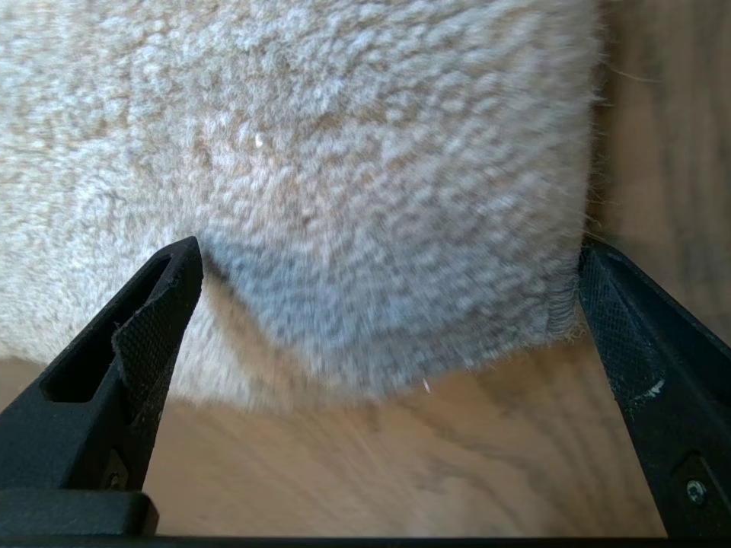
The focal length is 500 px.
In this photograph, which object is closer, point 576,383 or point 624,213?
point 624,213

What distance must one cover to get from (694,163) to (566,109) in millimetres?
32

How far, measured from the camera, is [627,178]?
0.388 ft

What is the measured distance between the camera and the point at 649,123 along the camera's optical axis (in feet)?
0.353

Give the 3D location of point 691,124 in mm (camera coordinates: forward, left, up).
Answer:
(106, -69, 31)

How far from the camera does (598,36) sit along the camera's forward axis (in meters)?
0.099

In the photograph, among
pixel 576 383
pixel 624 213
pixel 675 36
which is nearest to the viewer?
pixel 675 36

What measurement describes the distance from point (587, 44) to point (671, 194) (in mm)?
44

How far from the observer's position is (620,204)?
0.123m

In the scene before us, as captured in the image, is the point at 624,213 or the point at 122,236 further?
the point at 122,236

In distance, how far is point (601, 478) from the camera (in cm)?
23.3

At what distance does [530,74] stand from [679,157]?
1.57 inches

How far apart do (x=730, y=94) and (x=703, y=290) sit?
0.061 meters

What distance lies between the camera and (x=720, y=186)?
0.115 metres

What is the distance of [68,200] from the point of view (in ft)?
0.485

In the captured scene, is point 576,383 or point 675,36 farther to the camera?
point 576,383

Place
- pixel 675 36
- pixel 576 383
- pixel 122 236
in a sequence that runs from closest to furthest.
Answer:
pixel 675 36, pixel 122 236, pixel 576 383

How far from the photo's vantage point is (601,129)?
0.111 meters

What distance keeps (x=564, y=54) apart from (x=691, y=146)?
3.6cm

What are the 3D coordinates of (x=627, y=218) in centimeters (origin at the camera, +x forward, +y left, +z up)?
(12.6, -6.6, 1.4)

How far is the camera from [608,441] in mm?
210

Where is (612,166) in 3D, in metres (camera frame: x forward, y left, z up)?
(0.116, -0.057, 0.025)

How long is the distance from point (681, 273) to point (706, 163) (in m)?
0.037
